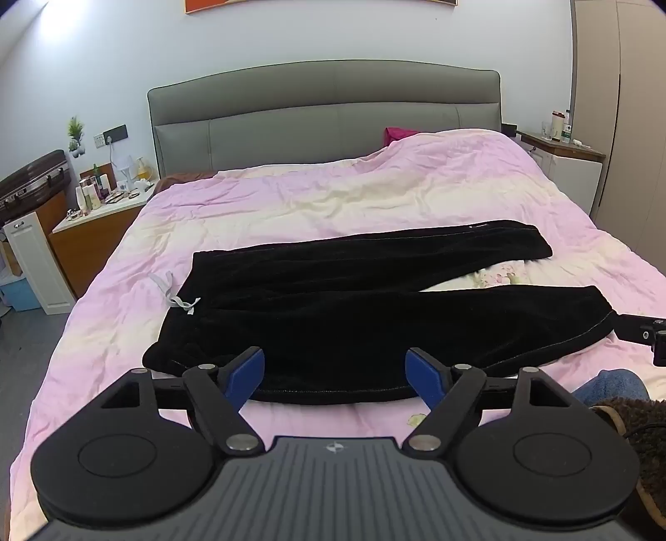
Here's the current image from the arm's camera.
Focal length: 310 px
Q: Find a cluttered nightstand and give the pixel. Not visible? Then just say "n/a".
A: (x=100, y=217)
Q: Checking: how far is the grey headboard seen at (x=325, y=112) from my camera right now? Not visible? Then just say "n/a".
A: 123.5 cm
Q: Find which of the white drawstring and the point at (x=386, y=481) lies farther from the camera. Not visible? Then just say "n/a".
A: the white drawstring
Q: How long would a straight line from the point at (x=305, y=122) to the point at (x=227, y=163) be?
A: 39.1 cm
